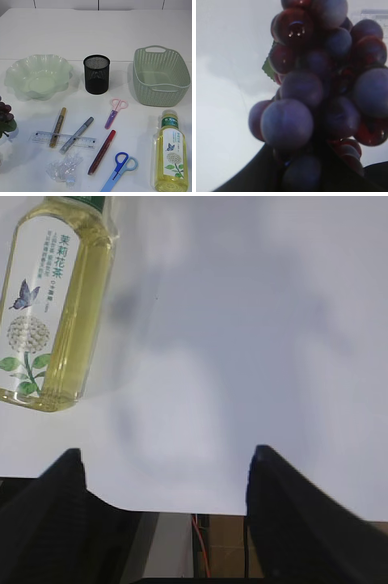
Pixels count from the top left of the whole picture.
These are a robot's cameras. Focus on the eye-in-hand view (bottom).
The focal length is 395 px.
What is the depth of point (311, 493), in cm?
8.8
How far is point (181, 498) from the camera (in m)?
0.323
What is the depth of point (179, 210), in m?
0.311
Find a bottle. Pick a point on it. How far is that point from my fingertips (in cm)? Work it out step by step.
Where the fingertips would meet: pixel (163, 458), depth ≈ 12.1 cm
Bottle: pixel (53, 300), depth ≈ 26.3 cm
Forward = object depth − fingertip depth = 26.3 − 12.1 = 14.2 cm
Right of the fingertips ≈ -7.4 cm
Down from the fingertips ≈ -7.4 cm
Distance = √(forward² + right² + down²) = √(14.2² + (-7.4)² + (-7.4)²) = 17.6 cm
